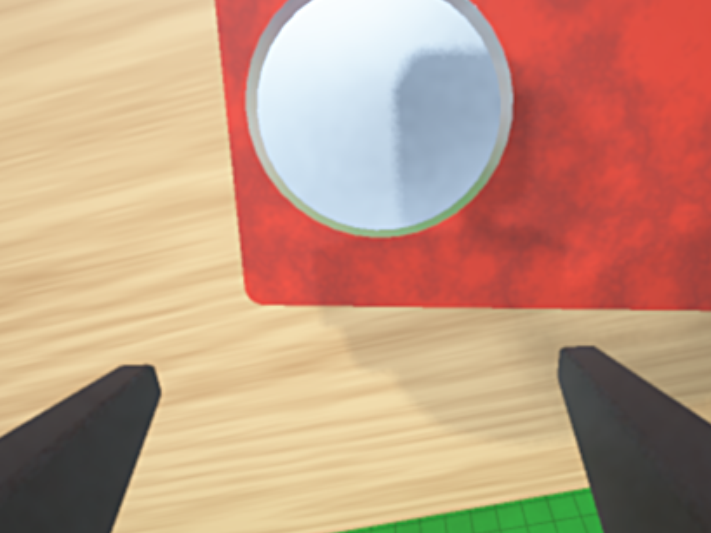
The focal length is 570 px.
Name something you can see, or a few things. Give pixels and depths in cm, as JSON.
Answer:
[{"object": "can", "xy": [379, 99], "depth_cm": 15.3}]

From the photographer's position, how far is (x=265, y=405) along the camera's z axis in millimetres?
337

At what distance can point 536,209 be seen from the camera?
0.910 feet

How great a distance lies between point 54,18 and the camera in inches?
10.01

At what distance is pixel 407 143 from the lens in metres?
0.158

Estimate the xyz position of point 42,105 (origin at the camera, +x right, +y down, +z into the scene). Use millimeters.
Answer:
(-142, -74, 270)

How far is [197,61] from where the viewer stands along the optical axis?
0.258 metres

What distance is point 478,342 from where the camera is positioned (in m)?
0.312

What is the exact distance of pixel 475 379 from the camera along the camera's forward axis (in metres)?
0.323

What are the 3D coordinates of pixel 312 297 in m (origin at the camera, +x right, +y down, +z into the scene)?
(-0.022, 0.017, 0.305)

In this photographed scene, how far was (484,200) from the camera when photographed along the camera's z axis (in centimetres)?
27.7
